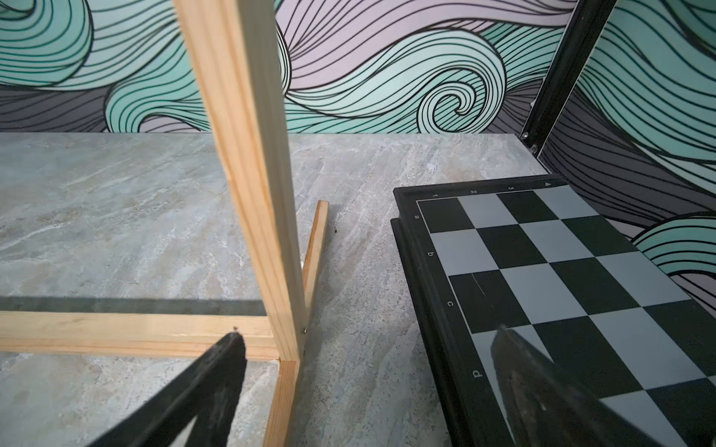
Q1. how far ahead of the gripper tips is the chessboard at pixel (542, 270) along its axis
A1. ~9.2 centimeters

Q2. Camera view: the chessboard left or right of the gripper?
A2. Right

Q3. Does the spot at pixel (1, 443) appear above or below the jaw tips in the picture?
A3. Below

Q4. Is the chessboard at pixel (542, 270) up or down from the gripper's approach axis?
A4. Down

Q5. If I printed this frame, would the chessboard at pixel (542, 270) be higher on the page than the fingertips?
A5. Yes

